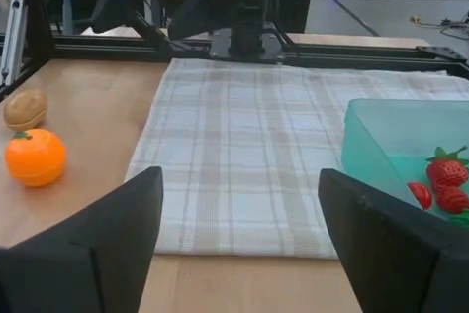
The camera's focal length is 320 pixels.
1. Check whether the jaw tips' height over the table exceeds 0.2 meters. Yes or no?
No
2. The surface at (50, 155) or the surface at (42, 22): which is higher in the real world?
The surface at (42, 22)
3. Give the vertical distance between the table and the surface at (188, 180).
~0.000 meters
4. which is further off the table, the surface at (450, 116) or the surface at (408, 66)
The surface at (450, 116)
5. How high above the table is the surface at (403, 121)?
~0.046 meters
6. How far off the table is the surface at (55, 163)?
~0.026 meters
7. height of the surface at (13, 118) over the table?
~0.023 meters
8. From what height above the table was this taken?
~0.233 meters
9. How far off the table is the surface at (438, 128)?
~0.037 meters
